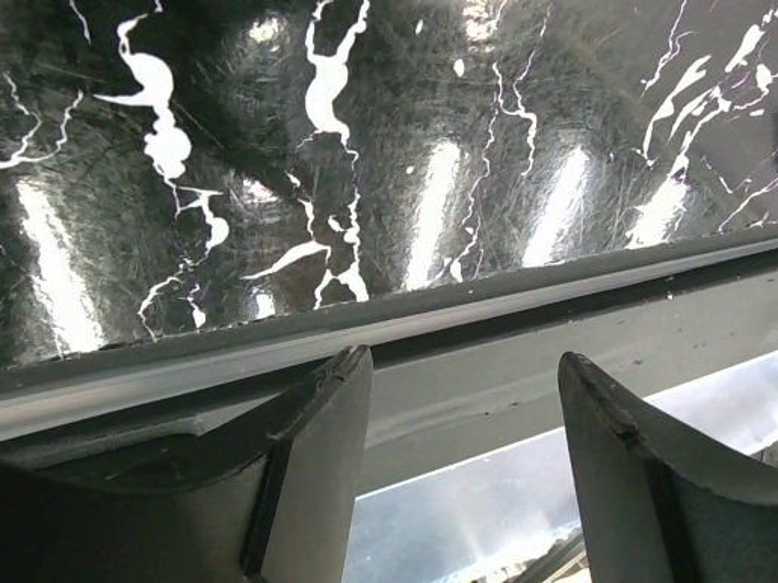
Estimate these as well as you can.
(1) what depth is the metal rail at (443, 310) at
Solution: 222 mm
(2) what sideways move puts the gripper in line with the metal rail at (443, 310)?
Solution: 10 mm to the left
